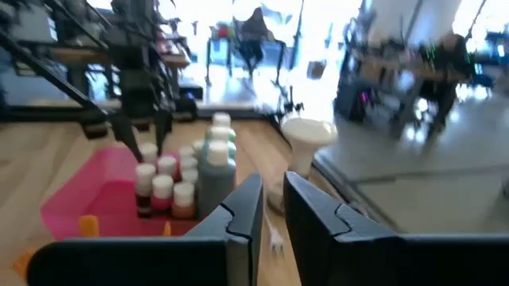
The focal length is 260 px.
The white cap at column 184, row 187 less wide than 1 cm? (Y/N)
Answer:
N
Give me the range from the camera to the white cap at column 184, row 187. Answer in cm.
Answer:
34.4
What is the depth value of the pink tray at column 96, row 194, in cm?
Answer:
45.4
